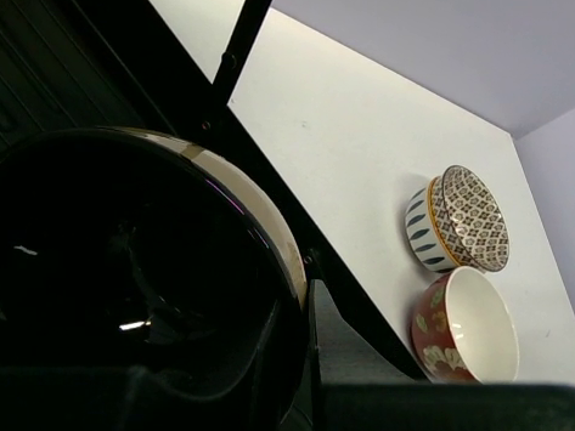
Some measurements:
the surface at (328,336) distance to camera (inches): 4
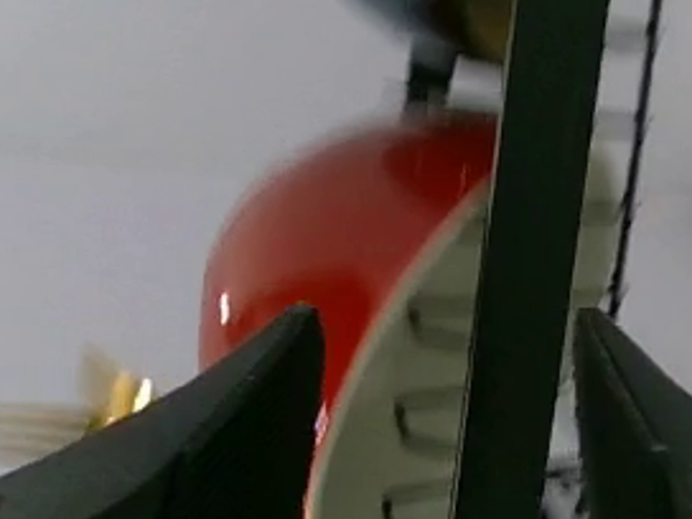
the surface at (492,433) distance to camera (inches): 8
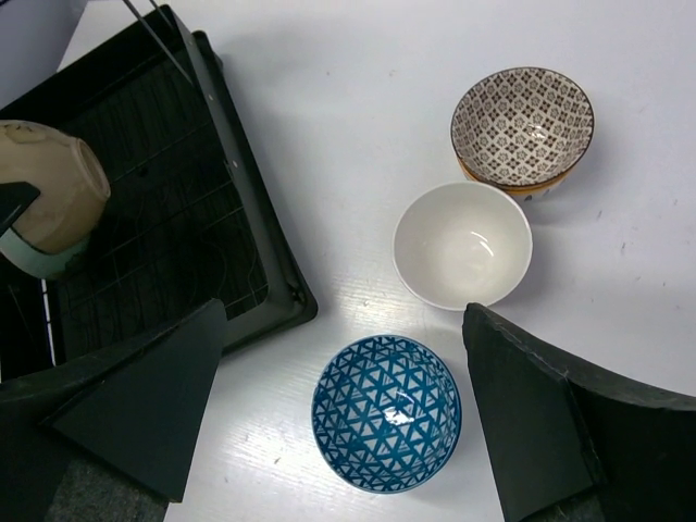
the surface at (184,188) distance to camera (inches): 20
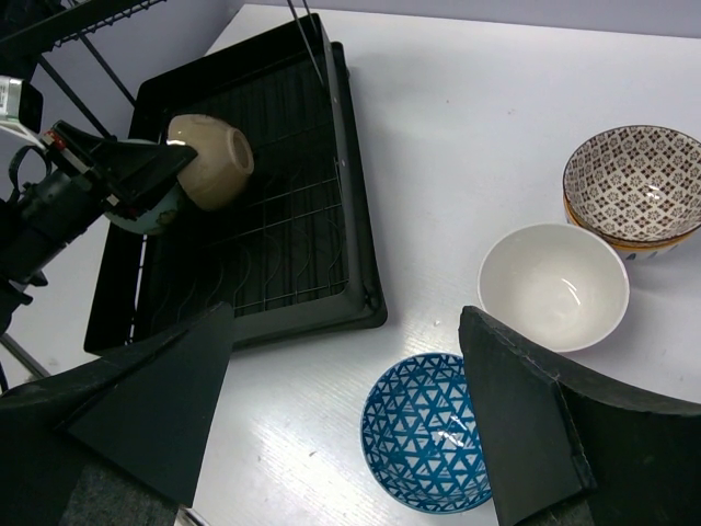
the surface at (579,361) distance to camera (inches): 15
